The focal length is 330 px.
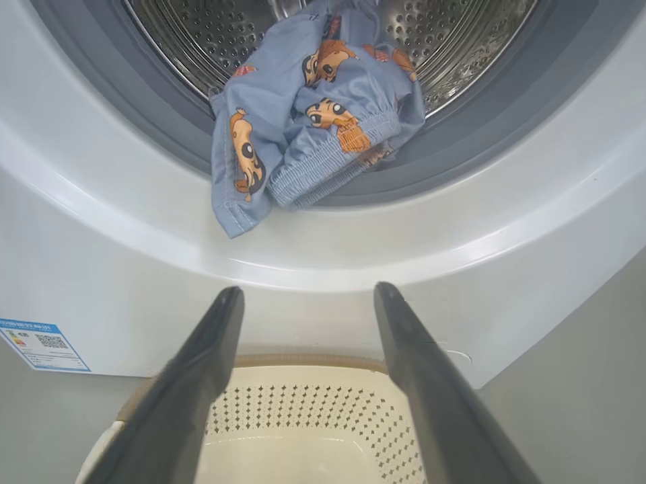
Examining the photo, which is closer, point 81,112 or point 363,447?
point 81,112

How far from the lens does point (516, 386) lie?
1.561 ft

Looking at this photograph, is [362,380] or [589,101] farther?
[362,380]

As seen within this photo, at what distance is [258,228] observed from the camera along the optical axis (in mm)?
254

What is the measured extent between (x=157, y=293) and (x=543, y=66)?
321mm

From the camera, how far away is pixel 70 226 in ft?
0.72

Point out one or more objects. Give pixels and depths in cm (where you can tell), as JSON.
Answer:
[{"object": "cream basket", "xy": [304, 416], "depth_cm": 38.3}, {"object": "steel drum", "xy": [210, 33]}, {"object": "blue label sticker", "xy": [38, 343], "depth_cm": 30.9}]

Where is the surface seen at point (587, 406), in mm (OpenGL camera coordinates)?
(379, -237, -472)

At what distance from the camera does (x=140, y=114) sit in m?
0.20

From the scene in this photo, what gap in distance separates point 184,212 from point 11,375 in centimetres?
34.5

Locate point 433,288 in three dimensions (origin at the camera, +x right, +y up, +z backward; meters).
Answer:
(0.095, -0.041, -0.290)

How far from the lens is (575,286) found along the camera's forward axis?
0.30m

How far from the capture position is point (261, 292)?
0.916 feet

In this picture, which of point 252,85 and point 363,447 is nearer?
point 252,85

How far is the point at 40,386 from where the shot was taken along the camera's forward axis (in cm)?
37.2

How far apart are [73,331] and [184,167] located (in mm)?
208

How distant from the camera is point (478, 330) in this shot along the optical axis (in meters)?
0.34

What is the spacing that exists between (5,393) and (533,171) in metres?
0.57
